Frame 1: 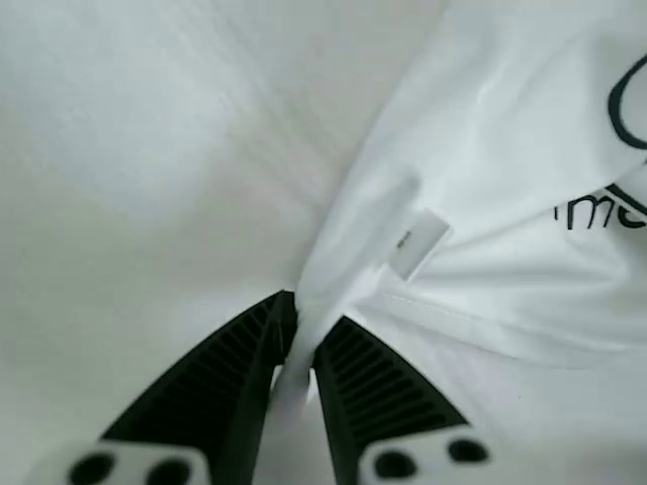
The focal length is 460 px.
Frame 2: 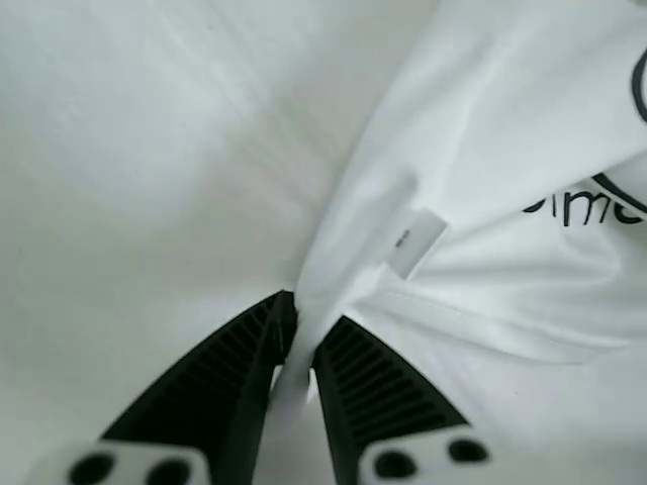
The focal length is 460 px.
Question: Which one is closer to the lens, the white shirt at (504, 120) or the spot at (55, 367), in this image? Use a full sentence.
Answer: Looking at the white shirt at (504, 120) and the spot at (55, 367), the camera sits closer to the white shirt at (504, 120).

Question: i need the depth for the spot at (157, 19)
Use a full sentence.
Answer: Relative to the camera, the spot at (157, 19) sits at a depth of 5.8 in.

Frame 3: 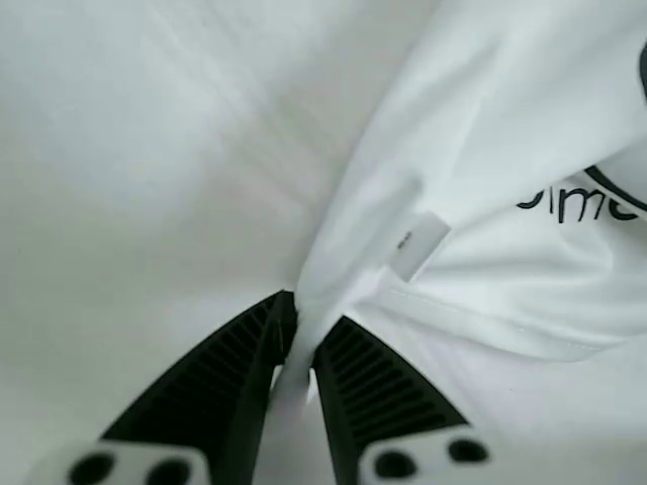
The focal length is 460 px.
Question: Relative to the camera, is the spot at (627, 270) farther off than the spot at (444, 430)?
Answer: Yes

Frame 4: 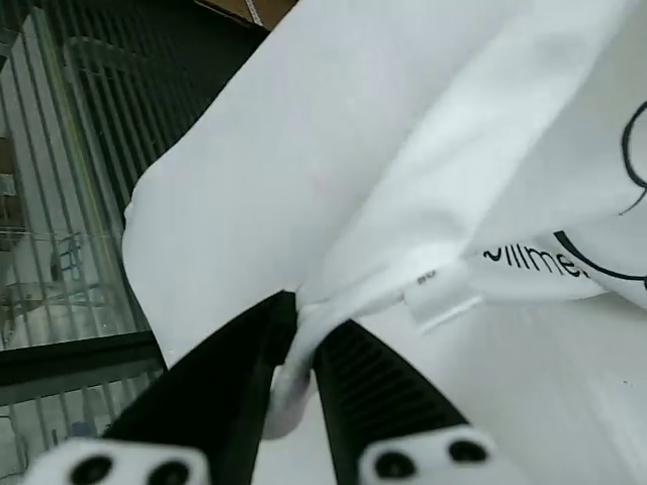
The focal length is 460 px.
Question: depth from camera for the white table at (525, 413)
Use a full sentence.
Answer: Measured from the camera, the white table at (525, 413) is 11.7 in away.

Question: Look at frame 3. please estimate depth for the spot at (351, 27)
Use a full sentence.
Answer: The spot at (351, 27) has a depth from the camera of 5.8 in.

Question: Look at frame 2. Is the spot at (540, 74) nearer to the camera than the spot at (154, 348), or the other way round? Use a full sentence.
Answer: Of the spot at (154, 348) and the spot at (540, 74), the shallower in depth is the spot at (540, 74).

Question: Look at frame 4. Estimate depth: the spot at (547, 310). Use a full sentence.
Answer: Looking through the camera, the spot at (547, 310) is about 11.5 in away.

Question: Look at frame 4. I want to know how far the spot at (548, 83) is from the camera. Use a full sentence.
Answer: The spot at (548, 83) has a depth from the camera of 5.8 in.

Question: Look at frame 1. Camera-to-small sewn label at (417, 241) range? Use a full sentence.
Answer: Measured from the camera, the small sewn label at (417, 241) is 6.0 in away.

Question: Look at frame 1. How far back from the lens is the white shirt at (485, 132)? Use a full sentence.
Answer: Seen from the camera, the white shirt at (485, 132) lies at a depth of 5.9 in.

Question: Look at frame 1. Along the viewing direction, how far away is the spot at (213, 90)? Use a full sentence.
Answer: Looking through the camera, the spot at (213, 90) is about 6.1 in away.

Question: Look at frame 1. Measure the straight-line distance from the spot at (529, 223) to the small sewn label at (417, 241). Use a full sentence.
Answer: A string stretched from the spot at (529, 223) to the small sewn label at (417, 241) would measure 1.7 in.

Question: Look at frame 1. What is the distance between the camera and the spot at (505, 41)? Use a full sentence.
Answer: In camera coordinates, the spot at (505, 41) has a depth of 5.5 in.

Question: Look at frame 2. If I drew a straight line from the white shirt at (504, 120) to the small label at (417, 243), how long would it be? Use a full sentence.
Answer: The small label at (417, 243) lies at a distance from the white shirt at (504, 120) of about 2.0 in.

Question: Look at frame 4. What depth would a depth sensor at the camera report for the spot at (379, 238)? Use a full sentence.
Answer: Seen from the camera, the spot at (379, 238) lies at a depth of 5.8 in.

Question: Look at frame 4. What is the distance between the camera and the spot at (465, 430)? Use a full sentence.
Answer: The depth of the spot at (465, 430) is 3.2 in.

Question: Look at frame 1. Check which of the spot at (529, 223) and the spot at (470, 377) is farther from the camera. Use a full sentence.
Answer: Comparing the spot at (470, 377) and the spot at (529, 223), the more distant object is the spot at (470, 377).

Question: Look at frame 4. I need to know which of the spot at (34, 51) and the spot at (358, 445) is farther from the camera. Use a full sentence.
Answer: Between the spot at (34, 51) and the spot at (358, 445), the greater distance from the camera belongs to the spot at (34, 51).

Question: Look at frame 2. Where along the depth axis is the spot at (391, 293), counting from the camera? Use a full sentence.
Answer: The spot at (391, 293) lies at roughly 6.7 in from the camera.

